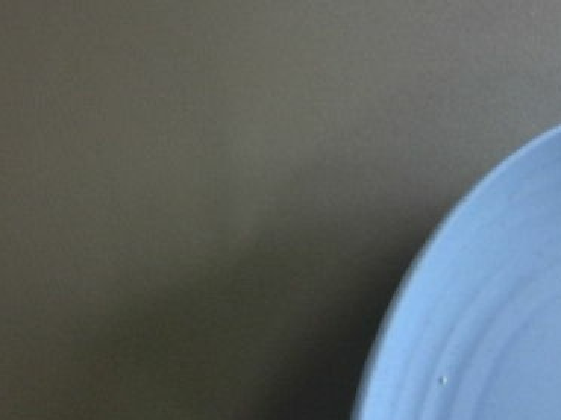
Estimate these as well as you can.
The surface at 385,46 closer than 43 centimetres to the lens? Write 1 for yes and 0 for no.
1
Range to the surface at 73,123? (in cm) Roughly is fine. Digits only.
19
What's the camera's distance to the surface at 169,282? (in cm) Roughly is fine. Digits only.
19
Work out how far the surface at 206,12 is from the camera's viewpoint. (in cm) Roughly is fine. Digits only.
20
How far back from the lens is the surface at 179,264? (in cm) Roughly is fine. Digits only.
19
